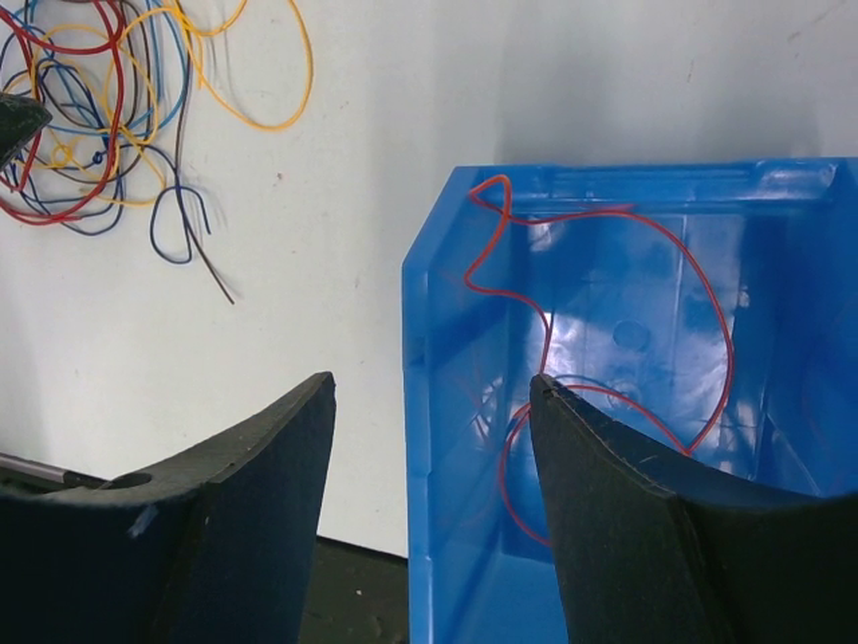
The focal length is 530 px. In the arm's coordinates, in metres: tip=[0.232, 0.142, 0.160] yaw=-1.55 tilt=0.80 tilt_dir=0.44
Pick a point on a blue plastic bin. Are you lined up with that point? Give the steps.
Blue plastic bin: at (770, 227)
Going straight down, the gripper lands at: (536, 313)
Offset right in the picture ≈ 0.103 m
Offset up in the picture ≈ 0.044 m
Picture right, in the arm's axes = (cos(yaw), sin(yaw)) = (cos(-1.55), sin(-1.55)) = (0.021, -1.000)
Picture up, in the arm's axes = (-sin(yaw), cos(yaw)) = (1.000, 0.021)
Move = offset right * picture right + offset up * picture up = 0.103 * (0.021, -1.000) + 0.044 * (1.000, 0.021) = (0.046, -0.102) m
New position = tip + move = (0.232, 0.142) + (0.046, -0.102) = (0.278, 0.040) m
Length of the move = sqrt(0.046^2 + (-0.102)^2) = 0.112 m
Lined up (within 0.02 m)? 0.112 >= 0.02, so no
